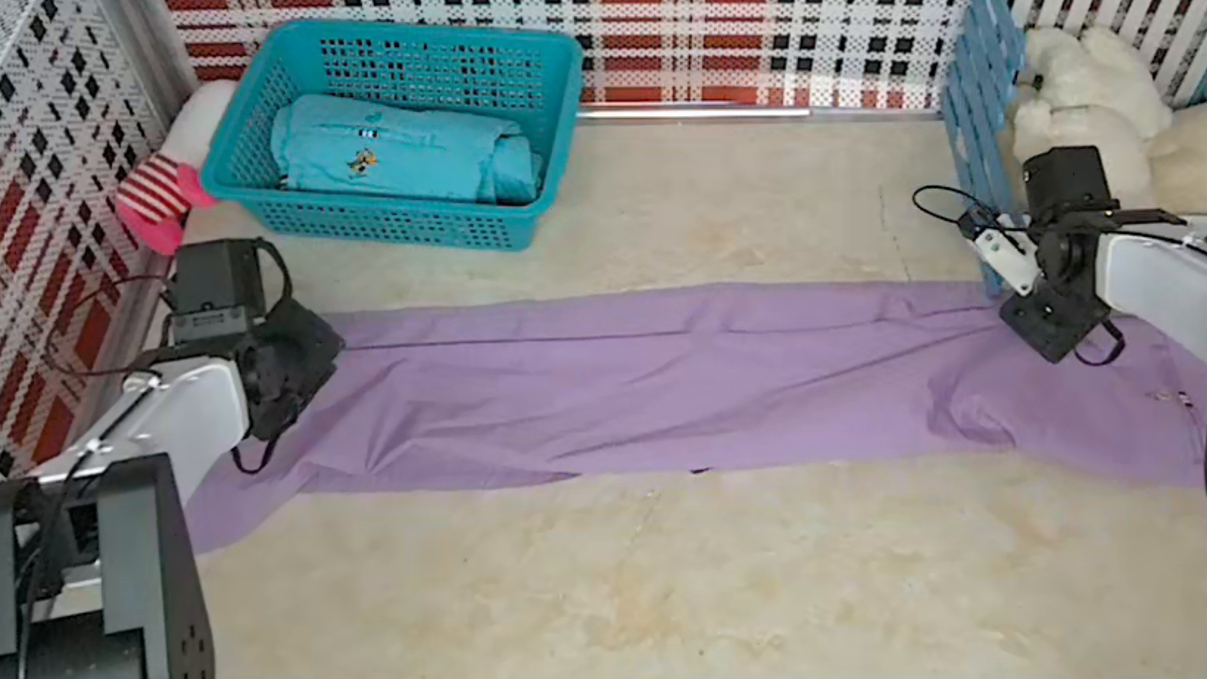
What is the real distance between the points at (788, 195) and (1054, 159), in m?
0.359
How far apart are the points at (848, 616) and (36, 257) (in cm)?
78.7
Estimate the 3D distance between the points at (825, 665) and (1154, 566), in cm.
30.0
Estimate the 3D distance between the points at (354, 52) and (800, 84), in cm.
51.4
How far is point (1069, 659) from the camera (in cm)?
86.6
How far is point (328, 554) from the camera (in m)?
0.917
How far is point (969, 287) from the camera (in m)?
1.076
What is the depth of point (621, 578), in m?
0.899
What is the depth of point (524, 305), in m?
1.085
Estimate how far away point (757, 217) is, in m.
1.161
